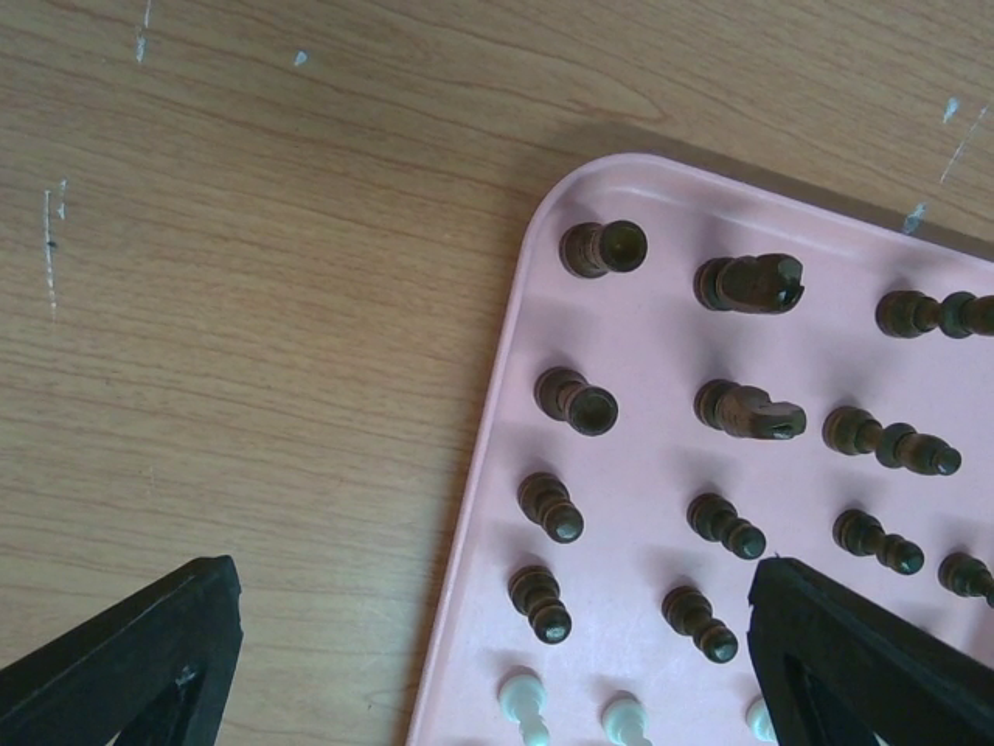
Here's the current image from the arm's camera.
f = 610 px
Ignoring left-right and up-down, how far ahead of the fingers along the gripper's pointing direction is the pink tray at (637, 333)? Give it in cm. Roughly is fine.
Ignoring sideways offset, the pink tray is ahead of the fingertips along the gripper's axis by 11 centimetres.
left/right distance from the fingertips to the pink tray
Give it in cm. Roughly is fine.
The side-to-side move that centers the gripper on the pink tray is 5 centimetres right.
